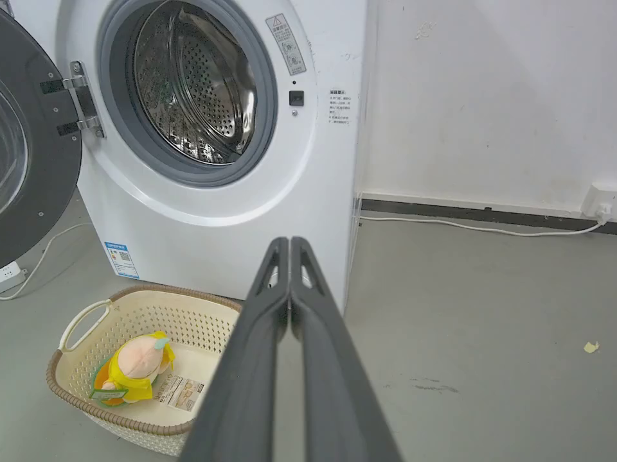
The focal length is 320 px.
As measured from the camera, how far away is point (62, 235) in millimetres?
1048

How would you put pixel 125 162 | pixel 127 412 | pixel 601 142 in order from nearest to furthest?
pixel 127 412
pixel 125 162
pixel 601 142

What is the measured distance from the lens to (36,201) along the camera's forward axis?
523mm

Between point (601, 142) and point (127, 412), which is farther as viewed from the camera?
point (601, 142)

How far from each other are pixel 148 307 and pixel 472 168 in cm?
98.0

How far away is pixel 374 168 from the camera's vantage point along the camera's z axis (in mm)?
1075

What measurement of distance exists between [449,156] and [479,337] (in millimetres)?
550

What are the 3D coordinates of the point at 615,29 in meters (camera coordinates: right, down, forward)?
(0.729, -0.479, 0.750)

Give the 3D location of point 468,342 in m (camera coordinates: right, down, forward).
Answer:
(0.340, 0.237, 0.697)

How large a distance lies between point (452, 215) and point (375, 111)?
437 millimetres

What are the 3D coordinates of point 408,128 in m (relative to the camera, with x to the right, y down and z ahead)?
(0.302, -0.315, 0.981)

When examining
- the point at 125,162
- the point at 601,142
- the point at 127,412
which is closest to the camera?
the point at 127,412

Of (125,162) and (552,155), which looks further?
(552,155)

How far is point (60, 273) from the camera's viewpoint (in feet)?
2.862

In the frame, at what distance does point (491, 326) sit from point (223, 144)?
0.851 meters

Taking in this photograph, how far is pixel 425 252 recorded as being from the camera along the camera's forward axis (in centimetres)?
95.8

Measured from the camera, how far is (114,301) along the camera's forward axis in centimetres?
57.4

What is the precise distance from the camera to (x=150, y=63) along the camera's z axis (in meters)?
0.613

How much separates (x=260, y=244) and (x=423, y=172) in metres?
0.662

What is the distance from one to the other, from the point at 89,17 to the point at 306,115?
1.316 feet

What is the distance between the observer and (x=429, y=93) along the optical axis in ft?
3.009

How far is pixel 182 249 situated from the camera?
69.6 cm

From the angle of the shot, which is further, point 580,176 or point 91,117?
point 580,176
